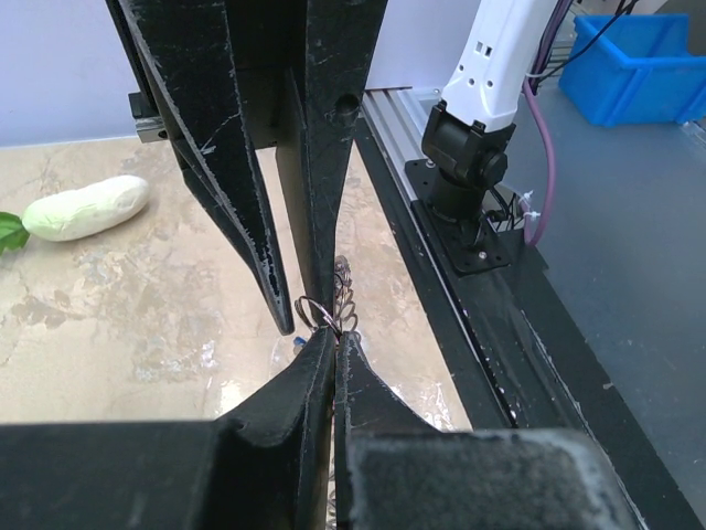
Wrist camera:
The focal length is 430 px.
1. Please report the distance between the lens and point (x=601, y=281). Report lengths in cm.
Its depth is about 49.9 cm.
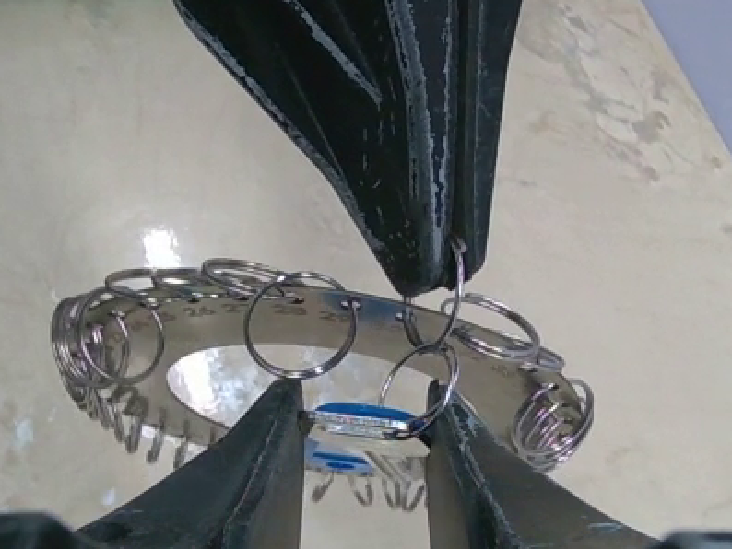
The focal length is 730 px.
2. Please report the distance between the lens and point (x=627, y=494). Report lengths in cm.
Its depth is about 49.1 cm.
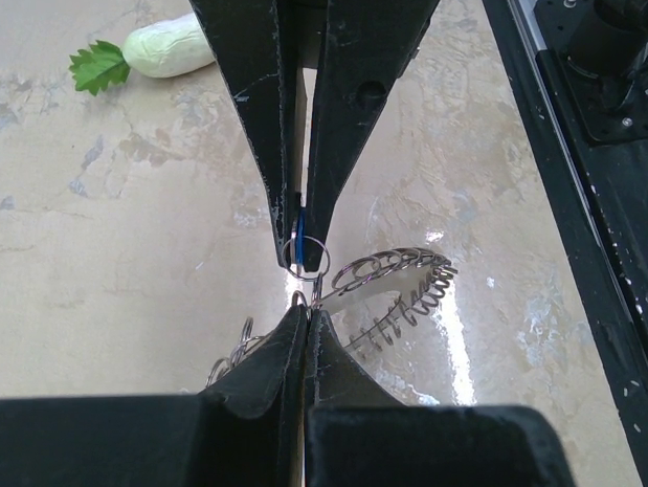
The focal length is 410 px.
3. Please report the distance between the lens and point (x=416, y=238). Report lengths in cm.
Its depth is about 36.5 cm.
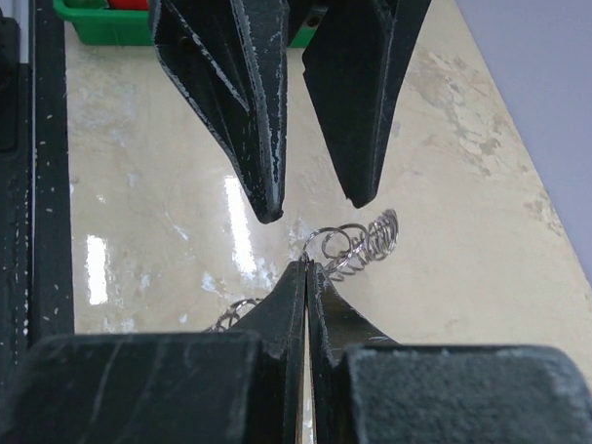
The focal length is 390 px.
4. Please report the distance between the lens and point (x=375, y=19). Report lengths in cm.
Its depth is about 12.9 cm.
